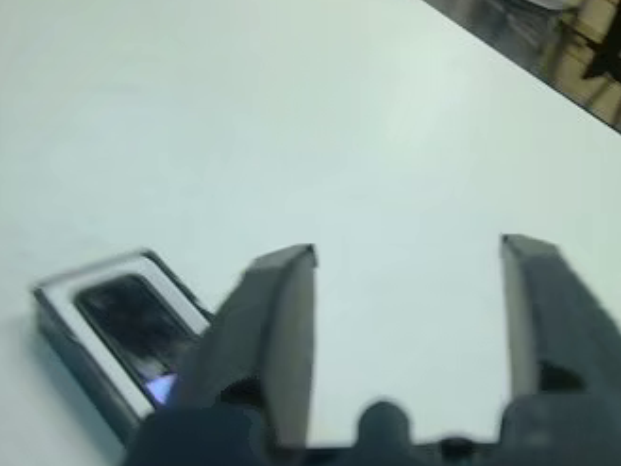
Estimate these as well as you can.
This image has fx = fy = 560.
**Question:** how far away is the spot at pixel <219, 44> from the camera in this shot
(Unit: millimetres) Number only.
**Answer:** 485

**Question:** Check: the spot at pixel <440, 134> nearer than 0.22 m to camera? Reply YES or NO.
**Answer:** NO

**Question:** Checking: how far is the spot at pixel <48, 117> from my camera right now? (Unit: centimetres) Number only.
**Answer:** 34.6

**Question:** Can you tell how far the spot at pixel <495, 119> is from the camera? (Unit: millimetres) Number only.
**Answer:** 541

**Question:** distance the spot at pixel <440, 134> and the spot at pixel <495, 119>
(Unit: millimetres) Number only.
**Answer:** 100

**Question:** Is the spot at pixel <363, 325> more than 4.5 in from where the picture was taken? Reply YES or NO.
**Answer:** YES

